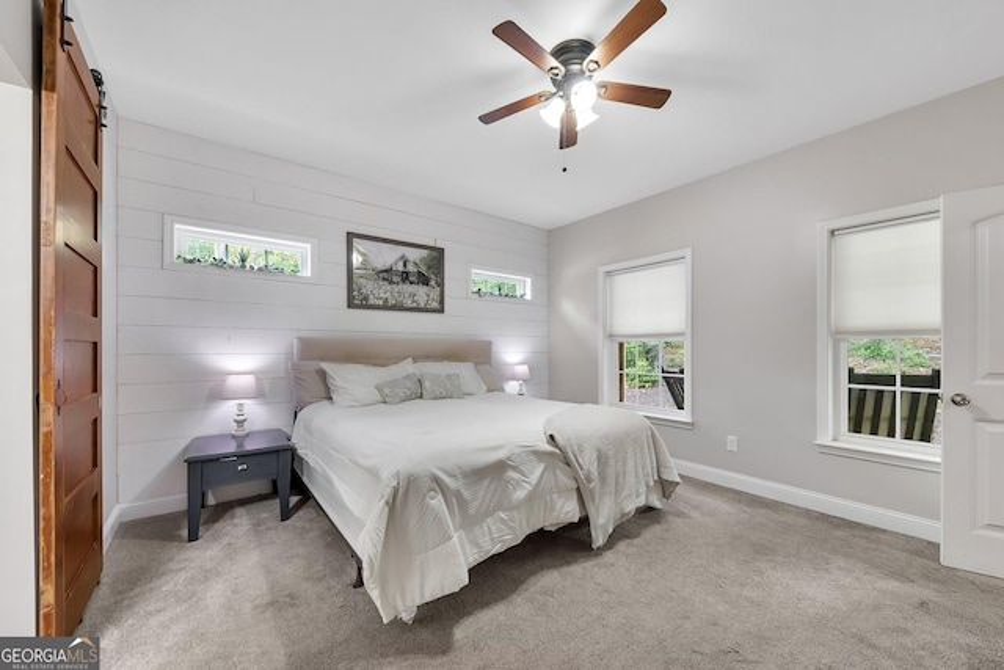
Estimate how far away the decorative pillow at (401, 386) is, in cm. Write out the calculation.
Edges: (378, 393), (421, 383)
Actual size ≈ 36.3 cm
Size in pixels = √((421 − 378)² + (393 − 383)²) = 44 px
Focal length ≈ 410 px
Depth = focal length × actual size / size in pixels = 410 × 36.3 / 44 = 338.2 cm
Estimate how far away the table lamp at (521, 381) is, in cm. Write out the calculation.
Edges: (519, 363), (524, 395)
Actual size ≈ 37.6 cm
Size in pixels = √((524 − 519)² + (395 − 363)²) = 32 px
Depth = focal length × actual size / size in pixels = 410 × 37.6 / 32 = 481.8 cm
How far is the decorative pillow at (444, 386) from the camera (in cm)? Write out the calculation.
Edges: (420, 386), (461, 385)
Actual size ≈ 35.8 cm
Size in pixels = √((461 − 420)² + (386 − 385)²) = 41 px
Depth = focal length × actual size / size in pixels = 410 × 35.8 / 41 = 358.0 cm
